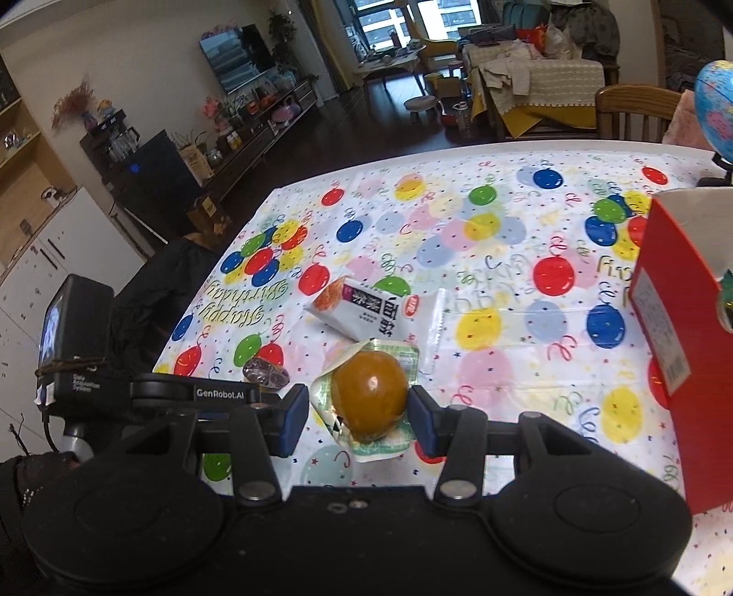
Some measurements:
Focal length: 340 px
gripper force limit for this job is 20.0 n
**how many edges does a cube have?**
a cube has 12 edges.

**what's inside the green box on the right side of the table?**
the box on the right is red, not green

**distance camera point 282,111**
3.102 m.

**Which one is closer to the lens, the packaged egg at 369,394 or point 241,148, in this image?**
The packaged egg at 369,394.

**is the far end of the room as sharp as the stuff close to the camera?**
no, the background looks a bit softer than the things near the gripper.

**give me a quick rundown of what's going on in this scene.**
a black gripper is holding a round brown item in clear and green packaging over a table with a colorful balloon-print cover. a white packet lies just behind it, and there's a red box and part of a globe on the right. the room behind has a wall-mounted tv, a long low cabinet and another table by a window.

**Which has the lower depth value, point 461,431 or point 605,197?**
Point 461,431.

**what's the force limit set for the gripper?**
20.0 n

